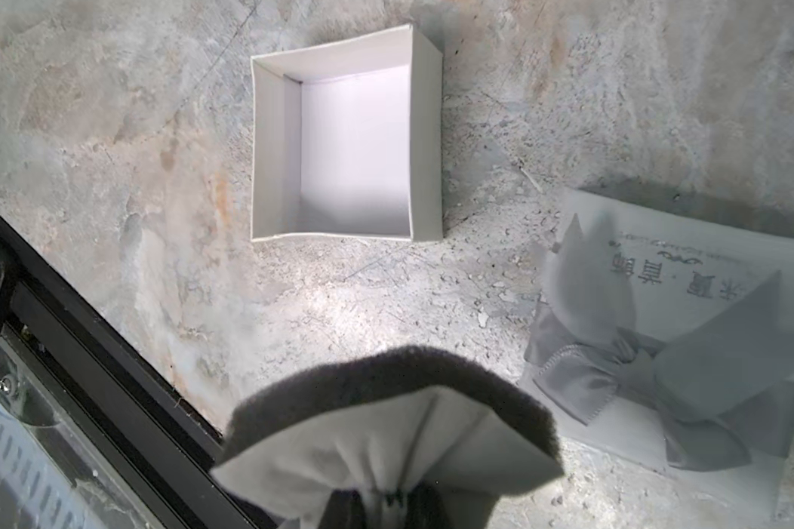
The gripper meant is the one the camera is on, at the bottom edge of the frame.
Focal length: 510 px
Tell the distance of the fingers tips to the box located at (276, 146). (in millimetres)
166 millimetres
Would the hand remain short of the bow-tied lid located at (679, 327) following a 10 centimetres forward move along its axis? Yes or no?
no
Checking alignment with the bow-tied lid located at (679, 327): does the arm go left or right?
right
